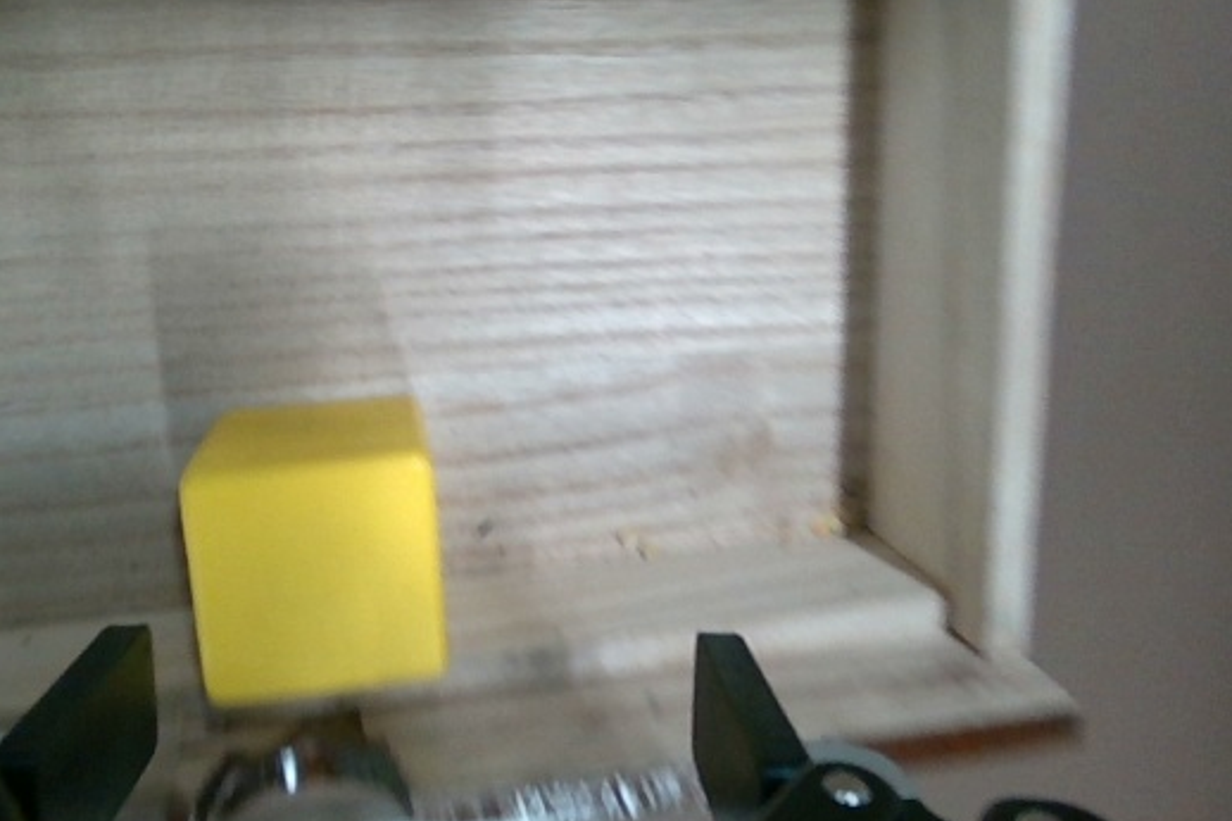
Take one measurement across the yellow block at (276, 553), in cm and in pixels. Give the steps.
Actual size ≈ 4.6 cm
Edge pixels: (189, 563), (435, 536)
Size in the image = √((435 − 189)² + (563 − 536)²) = 247 px
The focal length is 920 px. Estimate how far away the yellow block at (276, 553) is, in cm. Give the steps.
Depth = focal length × actual size ÷ size in the image = 920 × 4.6 ÷ 247 = 17.1 cm
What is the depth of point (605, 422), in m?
0.238
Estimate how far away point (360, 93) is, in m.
0.217
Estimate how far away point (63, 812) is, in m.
0.118
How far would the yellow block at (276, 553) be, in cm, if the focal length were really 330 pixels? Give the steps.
Depth = focal length × actual size ÷ size in the image = 330 × 4.6 ÷ 247 = 6.1 cm
